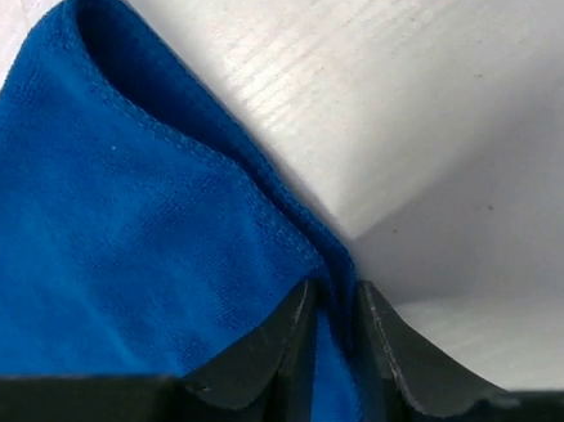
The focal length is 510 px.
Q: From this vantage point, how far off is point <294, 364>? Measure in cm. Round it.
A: I'd say 9 cm.
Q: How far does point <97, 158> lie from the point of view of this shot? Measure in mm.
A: The camera is 151 mm from point <97, 158>.
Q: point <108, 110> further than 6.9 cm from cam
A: yes
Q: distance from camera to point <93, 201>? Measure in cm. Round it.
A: It's 16 cm away.
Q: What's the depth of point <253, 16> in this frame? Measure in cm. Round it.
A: Looks like 12 cm.
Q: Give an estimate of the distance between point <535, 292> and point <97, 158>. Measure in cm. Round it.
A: Around 13 cm, point to point.
